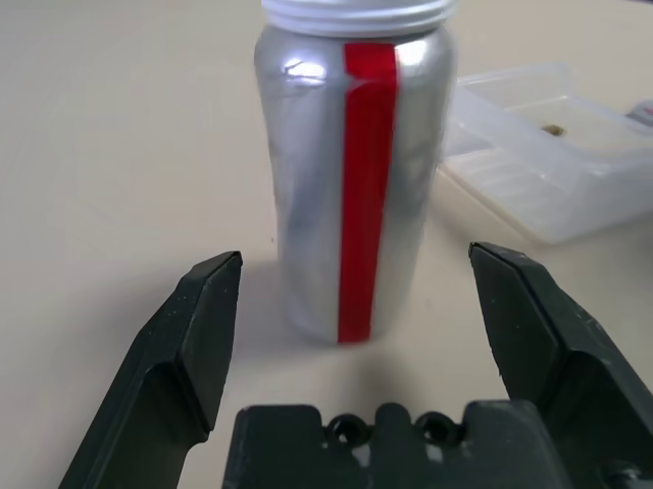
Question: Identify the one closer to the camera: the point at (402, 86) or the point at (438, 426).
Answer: the point at (438, 426)

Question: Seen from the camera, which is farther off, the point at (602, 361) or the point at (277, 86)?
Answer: the point at (277, 86)

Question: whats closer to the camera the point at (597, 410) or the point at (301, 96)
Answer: the point at (597, 410)

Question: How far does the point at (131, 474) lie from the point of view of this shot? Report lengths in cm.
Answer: about 6.8 cm

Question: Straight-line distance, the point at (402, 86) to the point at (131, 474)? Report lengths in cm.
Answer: about 9.3 cm

